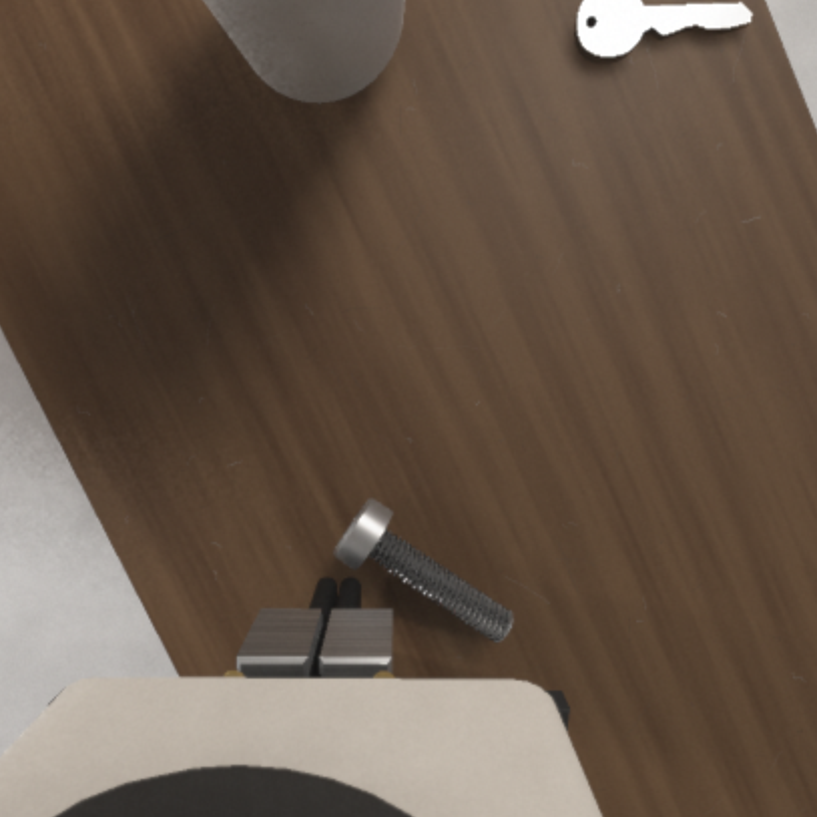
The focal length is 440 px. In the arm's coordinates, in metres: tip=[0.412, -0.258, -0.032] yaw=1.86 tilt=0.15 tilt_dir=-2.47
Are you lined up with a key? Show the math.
Key: pixel (633, 21)
Going straight down, the gripper lands at: (345, 583)
Gap right in the image ≈ 0.093 m
Gap up in the image ≈ 0.185 m
Image right, in the arm's axes = (cos(yaw), sin(yaw)) = (cos(1.86), sin(1.86)) = (-0.285, 0.958)
Image up, in the arm's axes = (-sin(yaw), cos(yaw)) = (-0.958, -0.285)
Move = gap right × image right + gap up × image up = 0.093 × (-0.285, 0.958) + 0.185 × (-0.958, -0.285) = (-0.204, 0.036) m
Target = tip + move = (0.412, -0.258) + (-0.204, 0.036) = (0.208, -0.222) m
Length of the move = √((-0.204)² + 0.036²) = 0.207 m
Lined up (within 0.02 m)? 0.207 ≥ 0.02, so no
